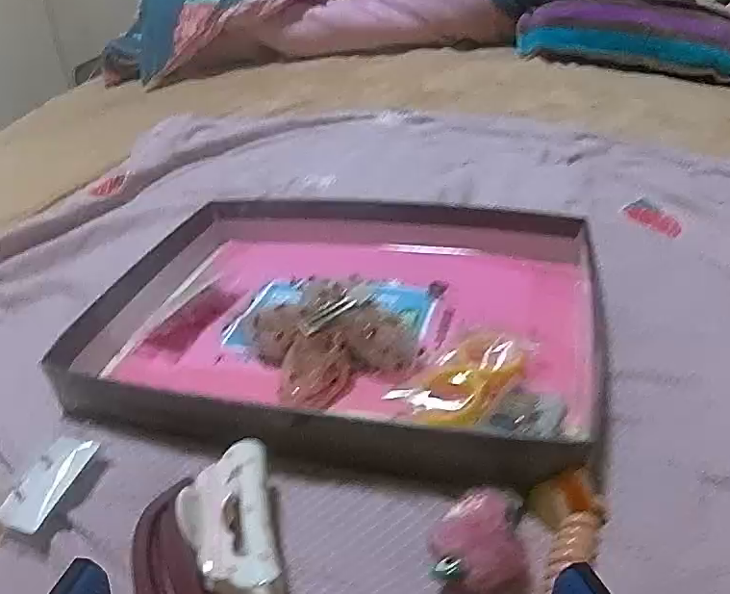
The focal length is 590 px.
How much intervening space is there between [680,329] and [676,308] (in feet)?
0.082

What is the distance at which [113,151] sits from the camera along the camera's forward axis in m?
0.878

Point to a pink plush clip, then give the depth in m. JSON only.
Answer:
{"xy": [481, 549], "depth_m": 0.205}

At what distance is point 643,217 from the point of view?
478mm

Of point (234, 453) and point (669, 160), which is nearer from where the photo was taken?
point (234, 453)

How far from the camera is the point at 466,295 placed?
396 mm

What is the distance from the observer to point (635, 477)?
250 millimetres

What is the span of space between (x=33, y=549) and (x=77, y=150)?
34.45 inches

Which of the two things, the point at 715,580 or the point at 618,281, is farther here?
the point at 618,281

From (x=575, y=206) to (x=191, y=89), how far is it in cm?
101.3

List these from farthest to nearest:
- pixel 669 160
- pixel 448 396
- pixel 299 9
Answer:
pixel 299 9 → pixel 669 160 → pixel 448 396

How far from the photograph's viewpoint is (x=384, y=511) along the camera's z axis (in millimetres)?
251

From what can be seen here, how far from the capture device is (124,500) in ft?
0.871

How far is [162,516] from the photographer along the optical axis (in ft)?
0.743

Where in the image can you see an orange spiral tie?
(567,539)

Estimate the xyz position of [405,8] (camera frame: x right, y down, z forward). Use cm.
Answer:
(10.0, -68.0, 126.2)

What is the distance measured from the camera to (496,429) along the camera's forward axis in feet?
0.777

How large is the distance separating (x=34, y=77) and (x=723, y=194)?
2.916 m

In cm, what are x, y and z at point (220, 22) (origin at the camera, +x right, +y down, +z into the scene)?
(-32.1, -65.8, 125.7)
